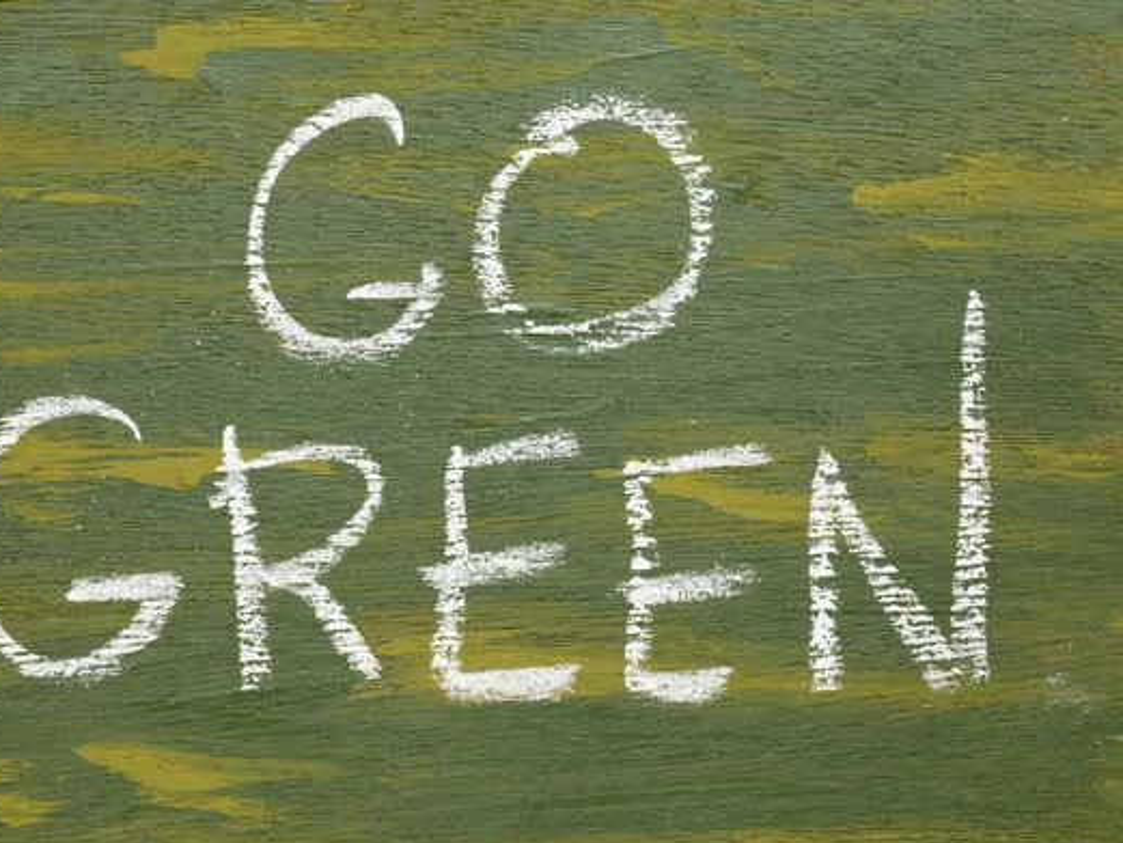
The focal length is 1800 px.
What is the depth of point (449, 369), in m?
0.542
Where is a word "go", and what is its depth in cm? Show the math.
Pixel: (486, 240)
Edges: (248, 270), (705, 210)
Apparent size = sqrt((705 - 248)**2 + (270 - 210)**2) = 461 px
Physical size ~ 13.9 cm
Depth = focal length * physical size / apparent size = 1800 * 13.9 / 461 = 54.3 cm
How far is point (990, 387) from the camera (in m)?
0.546
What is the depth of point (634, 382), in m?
0.543
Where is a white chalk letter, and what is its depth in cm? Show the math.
Pixel: (882, 572)
Edges: (835, 688), (981, 300)
Apparent size = sqrt((981 - 835)**2 + (688 - 300)**2) = 415 px
Physical size ~ 12.6 cm
Depth = focal length * physical size / apparent size = 1800 * 12.6 / 415 = 54.7 cm
